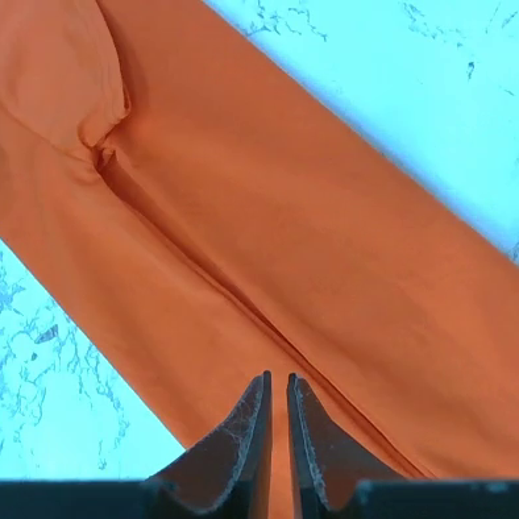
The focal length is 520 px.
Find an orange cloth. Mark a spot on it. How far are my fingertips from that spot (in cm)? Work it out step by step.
Where the fingertips would meet: pixel (277, 389), depth ≈ 14.9 cm
Orange cloth: pixel (221, 233), depth ≈ 32.1 cm
Forward = object depth − fingertip depth = 32.1 − 14.9 = 17.2 cm
Right of the fingertips ≈ -3.7 cm
Down from the fingertips ≈ -7.3 cm
Total distance = √(forward² + right² + down²) = √(17.2² + (-3.7)² + (-7.3)²) = 19.0 cm
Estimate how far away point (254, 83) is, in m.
0.31
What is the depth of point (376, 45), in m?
0.29
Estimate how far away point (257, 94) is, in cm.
31.2
